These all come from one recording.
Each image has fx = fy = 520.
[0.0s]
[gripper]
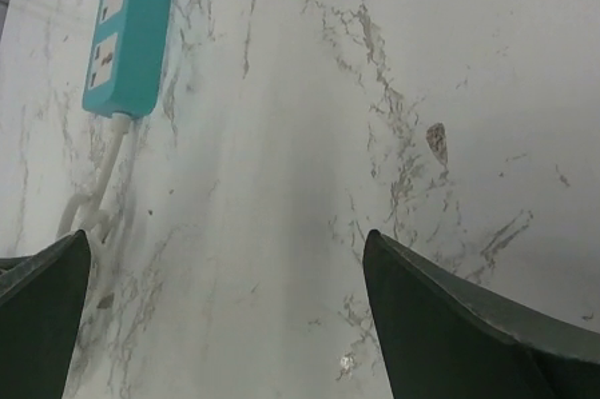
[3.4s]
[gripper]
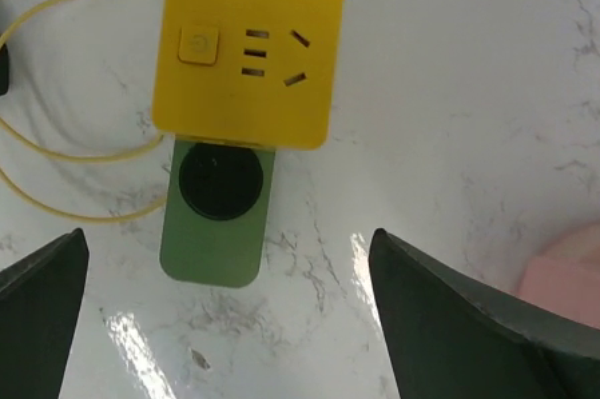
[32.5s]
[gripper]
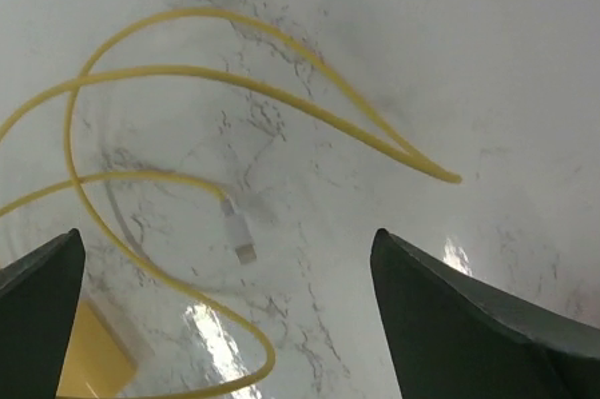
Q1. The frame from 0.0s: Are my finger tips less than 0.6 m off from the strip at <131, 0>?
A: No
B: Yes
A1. B

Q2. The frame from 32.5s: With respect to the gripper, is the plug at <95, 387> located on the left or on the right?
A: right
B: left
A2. B

